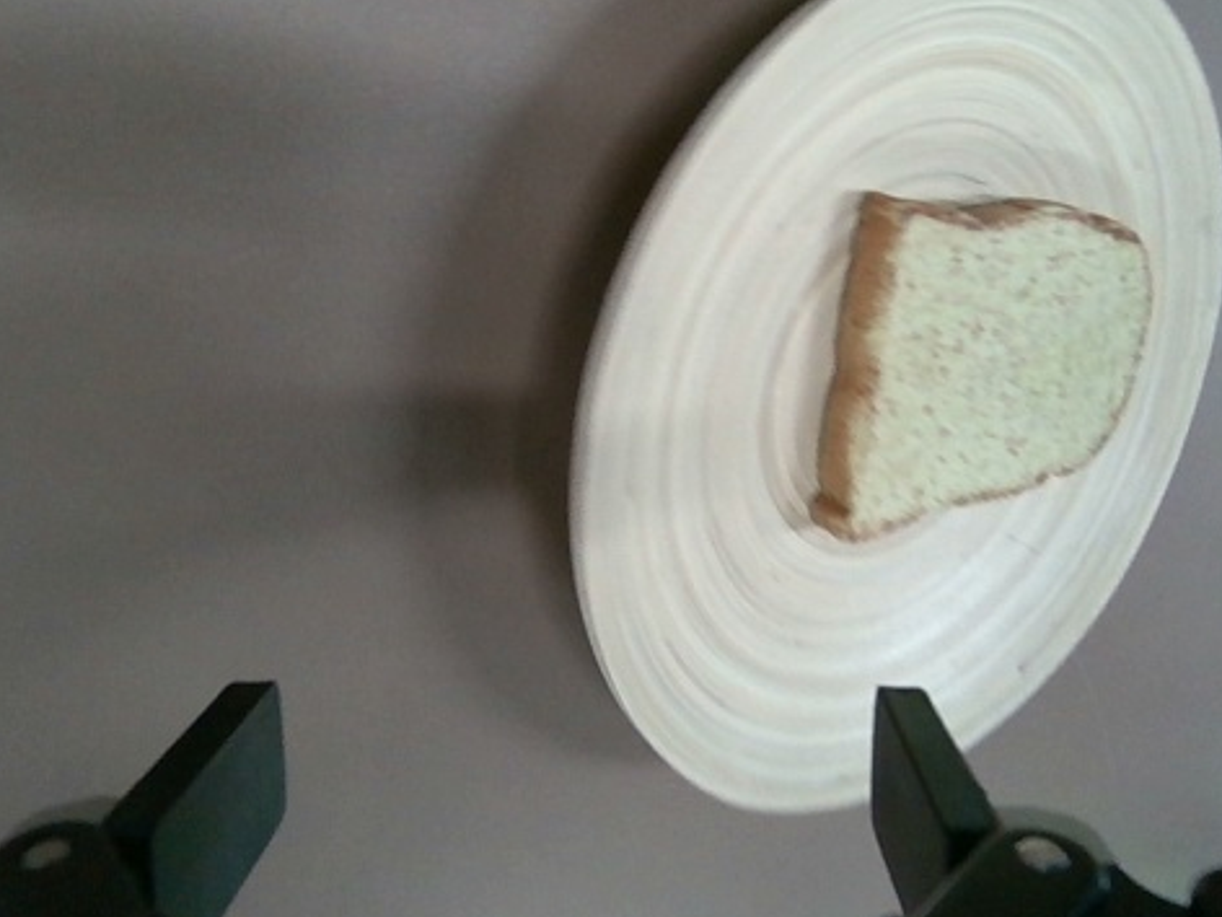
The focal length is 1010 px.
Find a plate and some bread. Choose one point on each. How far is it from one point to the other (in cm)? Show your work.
Plate: at (1003, 63), depth ≈ 32.5 cm
Bread: at (990, 317), depth ≈ 34.9 cm
Gap in the image plane ≈ 8.2 cm
Depth gap = 34.9 - 32.5 = 2.4 cm
Distance = √(gap in the image plane² + depth gap²) = √(8.2² + 2.4²) = 8.5 cm
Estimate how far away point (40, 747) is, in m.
0.239
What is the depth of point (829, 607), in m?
0.371
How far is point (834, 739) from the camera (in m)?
0.375
